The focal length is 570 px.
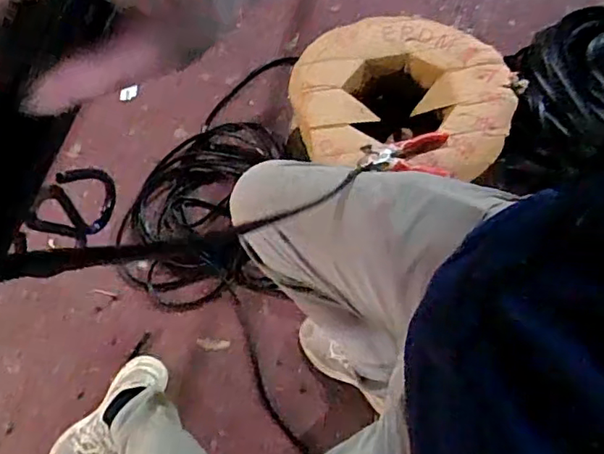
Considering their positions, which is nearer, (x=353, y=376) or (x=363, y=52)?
(x=353, y=376)

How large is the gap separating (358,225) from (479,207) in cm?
13.8

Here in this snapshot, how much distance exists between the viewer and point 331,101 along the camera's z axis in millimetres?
1260

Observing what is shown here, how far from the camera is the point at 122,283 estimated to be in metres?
1.219

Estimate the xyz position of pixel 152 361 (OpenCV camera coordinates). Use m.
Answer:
(-0.292, 0.263, 1.112)

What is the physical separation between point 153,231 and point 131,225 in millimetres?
53

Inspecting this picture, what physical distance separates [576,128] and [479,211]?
755mm

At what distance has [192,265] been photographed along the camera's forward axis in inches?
48.51

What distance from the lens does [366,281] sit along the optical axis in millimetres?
671

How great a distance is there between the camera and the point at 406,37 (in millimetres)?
1270

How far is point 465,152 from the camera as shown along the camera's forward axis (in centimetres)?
112.2

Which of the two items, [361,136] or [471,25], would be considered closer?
[361,136]

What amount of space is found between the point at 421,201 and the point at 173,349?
698mm

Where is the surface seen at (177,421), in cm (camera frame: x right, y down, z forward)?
(-20.5, 31.9, 93.4)

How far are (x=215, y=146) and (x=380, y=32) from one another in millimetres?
463

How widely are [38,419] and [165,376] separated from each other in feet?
0.935

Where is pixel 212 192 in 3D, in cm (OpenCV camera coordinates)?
(-21.0, -8.1, 133.3)

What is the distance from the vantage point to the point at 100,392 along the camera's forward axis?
1133mm

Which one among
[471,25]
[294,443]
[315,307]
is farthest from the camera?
[471,25]

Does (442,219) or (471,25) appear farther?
(471,25)

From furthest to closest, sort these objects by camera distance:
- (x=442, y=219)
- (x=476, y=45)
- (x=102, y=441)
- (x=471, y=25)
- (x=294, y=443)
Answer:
(x=471, y=25) > (x=476, y=45) > (x=294, y=443) > (x=102, y=441) > (x=442, y=219)

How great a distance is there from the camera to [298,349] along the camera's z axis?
1.170m

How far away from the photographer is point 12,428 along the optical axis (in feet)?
3.695
